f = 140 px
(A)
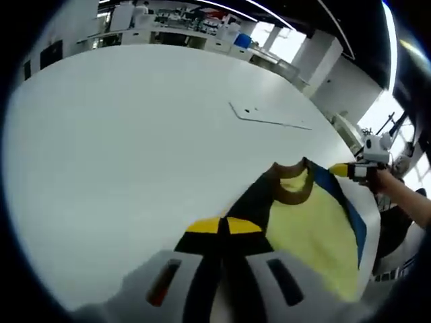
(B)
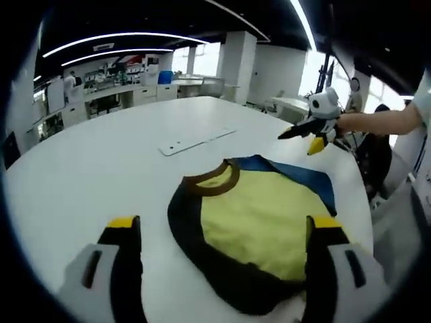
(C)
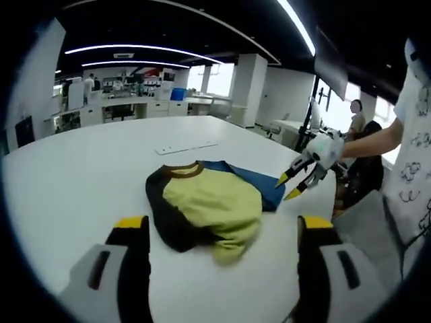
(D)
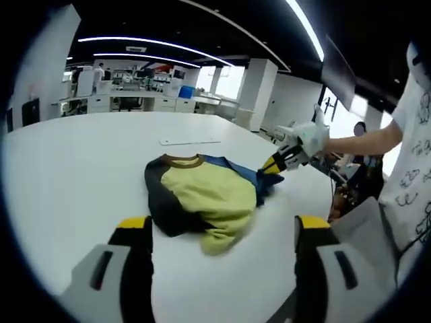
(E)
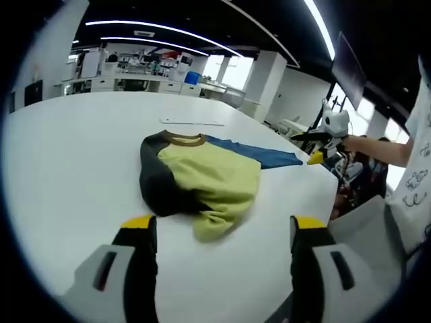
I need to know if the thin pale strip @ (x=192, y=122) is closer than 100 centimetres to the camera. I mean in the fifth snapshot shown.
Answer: yes
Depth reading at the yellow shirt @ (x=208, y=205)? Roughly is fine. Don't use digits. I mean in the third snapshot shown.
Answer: twenty-six centimetres
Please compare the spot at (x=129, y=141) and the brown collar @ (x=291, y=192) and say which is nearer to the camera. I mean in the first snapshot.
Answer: the spot at (x=129, y=141)
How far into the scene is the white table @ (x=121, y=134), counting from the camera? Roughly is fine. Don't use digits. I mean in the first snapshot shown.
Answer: fifteen centimetres
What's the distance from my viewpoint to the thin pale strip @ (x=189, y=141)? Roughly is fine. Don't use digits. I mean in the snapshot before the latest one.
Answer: sixty-one centimetres
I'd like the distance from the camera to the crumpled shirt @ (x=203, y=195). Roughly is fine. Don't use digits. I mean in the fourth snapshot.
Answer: twenty-six centimetres
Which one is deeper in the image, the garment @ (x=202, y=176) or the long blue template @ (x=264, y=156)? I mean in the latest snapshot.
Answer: the long blue template
